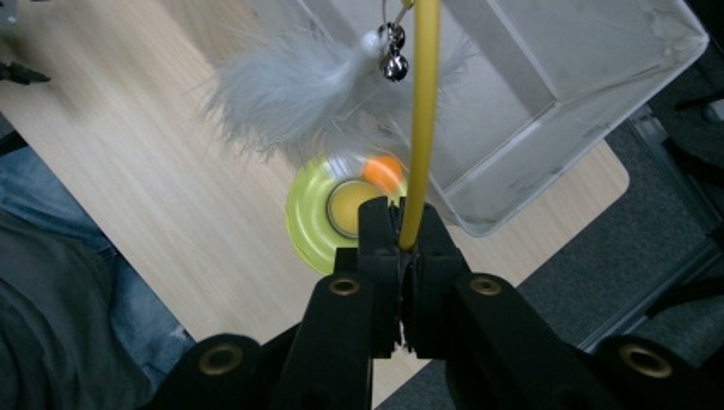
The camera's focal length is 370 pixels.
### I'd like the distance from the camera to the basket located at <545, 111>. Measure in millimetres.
Roughly 503 millimeters.

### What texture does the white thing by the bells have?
It is soft and feathery, with wispy strands.

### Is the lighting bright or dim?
The lighting is fairly dim.

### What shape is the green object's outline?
Round

